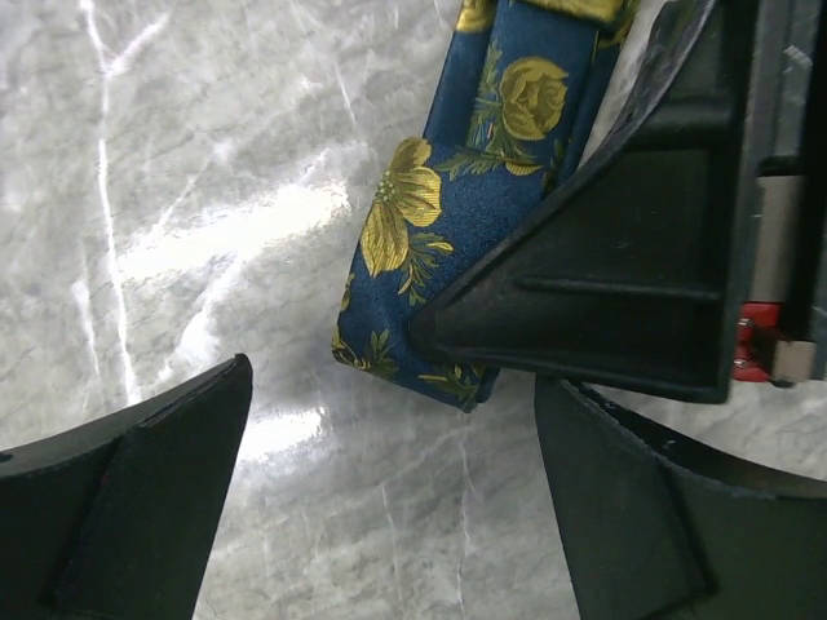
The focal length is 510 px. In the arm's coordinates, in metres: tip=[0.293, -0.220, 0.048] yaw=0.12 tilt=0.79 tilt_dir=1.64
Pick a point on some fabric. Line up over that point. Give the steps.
Fabric: pixel (526, 71)
Spot straight below the gripper: (391, 369)
Error right in the image ≈ 0.042 m
Error up in the image ≈ 0.092 m
Image right, in the arm's axes = (cos(yaw), sin(yaw)) = (cos(0.12), sin(0.12)) = (0.993, 0.120)
Image up, in the arm's axes = (-sin(yaw), cos(yaw)) = (-0.120, 0.993)
Move = error right × image right + error up × image up = 0.042 × (0.993, 0.120) + 0.092 × (-0.120, 0.993) = (0.031, 0.096) m
Target = tip + move = (0.293, -0.220) + (0.031, 0.096) = (0.324, -0.124) m
Length of the move = √(0.031² + 0.096²) = 0.101 m
Lined up already (within 0.02 m)? 0.101 ≥ 0.02, so no
